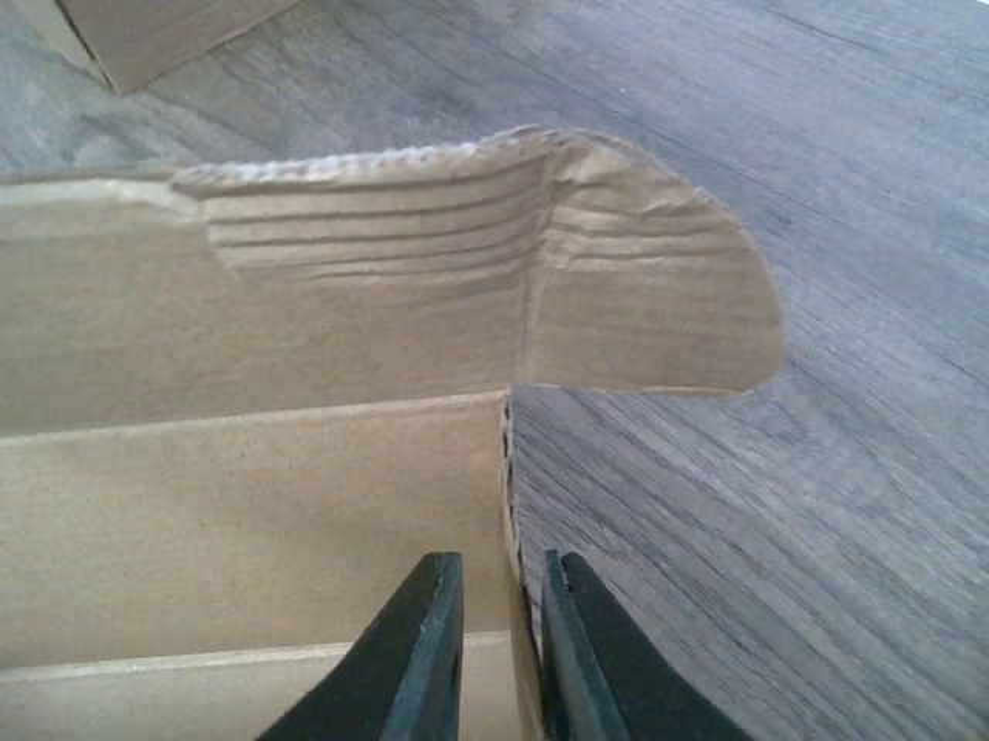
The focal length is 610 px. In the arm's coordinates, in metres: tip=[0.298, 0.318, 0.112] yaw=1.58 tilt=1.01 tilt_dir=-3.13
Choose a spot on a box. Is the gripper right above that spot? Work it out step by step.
Box: at (263, 362)
Spot straight below the gripper: (503, 656)
Error right in the image ≈ -0.034 m
Error up in the image ≈ 0.024 m
Image right, in the arm's axes = (cos(yaw), sin(yaw)) = (cos(1.58), sin(1.58)) = (-0.009, 1.000)
Image up, in the arm's axes = (-sin(yaw), cos(yaw)) = (-1.000, -0.009)
Move = error right × image right + error up × image up = -0.034 × (-0.009, 1.000) + 0.024 × (-1.000, -0.009) = (-0.024, -0.034) m
New position = tip + move = (0.298, 0.318) + (-0.024, -0.034) = (0.274, 0.284) m
Length of the move = √((-0.024)² + (-0.034)²) = 0.042 m
Lined up (within 0.02 m)? 0.042 ≥ 0.02, so no
